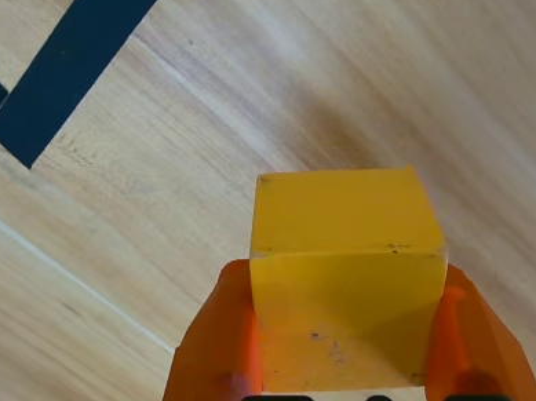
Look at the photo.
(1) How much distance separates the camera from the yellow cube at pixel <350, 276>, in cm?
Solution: 12
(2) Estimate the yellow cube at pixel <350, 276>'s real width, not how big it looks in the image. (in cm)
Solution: 4
